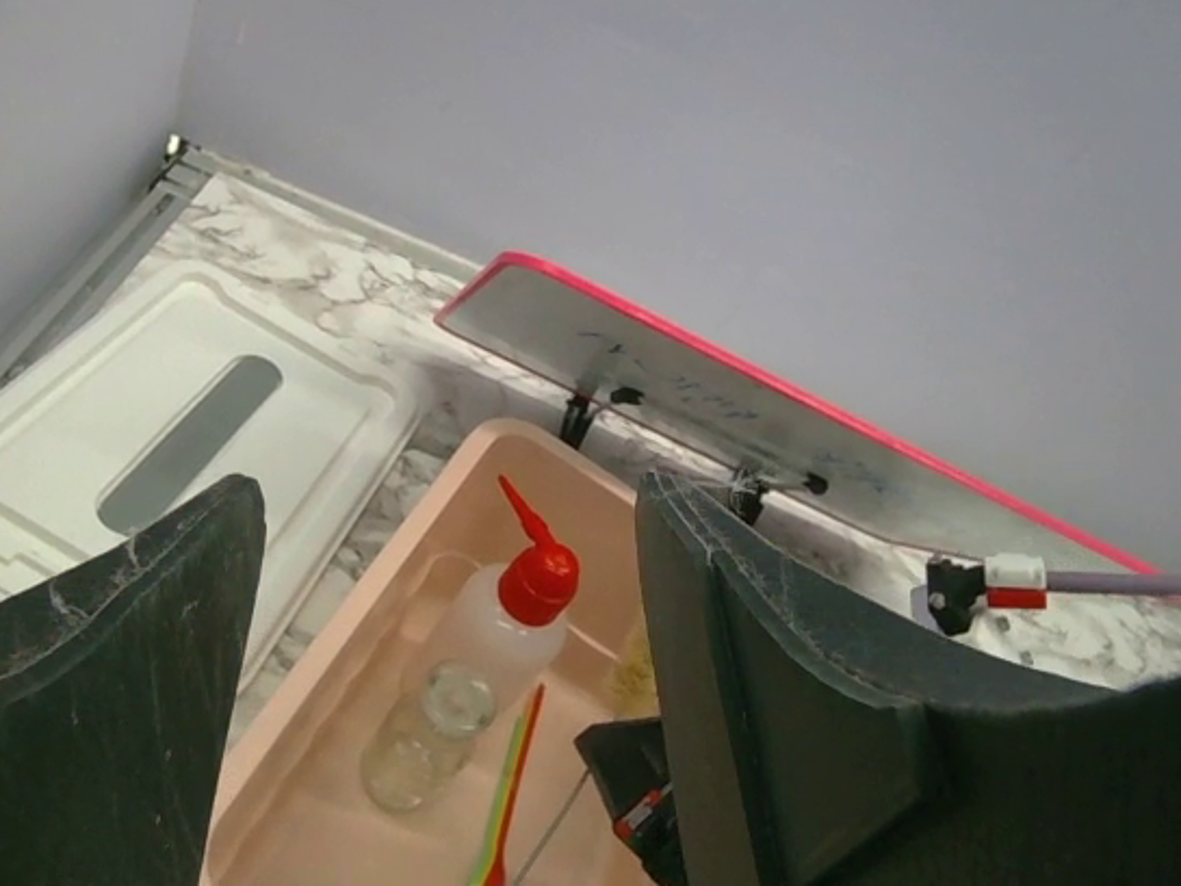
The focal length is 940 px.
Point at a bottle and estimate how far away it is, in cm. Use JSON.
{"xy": [501, 631], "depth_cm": 45.4}
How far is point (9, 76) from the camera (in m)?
0.503
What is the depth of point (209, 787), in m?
0.117
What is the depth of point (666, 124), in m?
0.736
